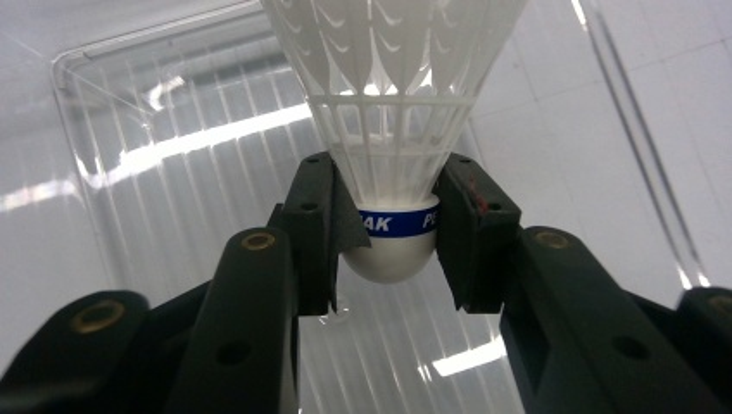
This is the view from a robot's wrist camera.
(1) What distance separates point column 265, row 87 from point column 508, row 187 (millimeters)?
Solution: 108mm.
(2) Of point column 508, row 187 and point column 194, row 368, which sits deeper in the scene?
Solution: Point column 508, row 187.
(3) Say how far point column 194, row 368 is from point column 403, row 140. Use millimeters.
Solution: 60mm.
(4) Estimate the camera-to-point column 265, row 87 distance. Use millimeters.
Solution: 153mm.
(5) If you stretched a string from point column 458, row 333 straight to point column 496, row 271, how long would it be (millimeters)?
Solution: 75mm.
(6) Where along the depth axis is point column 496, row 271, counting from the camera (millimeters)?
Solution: 84mm.
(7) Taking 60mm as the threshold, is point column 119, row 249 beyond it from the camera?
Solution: Yes.
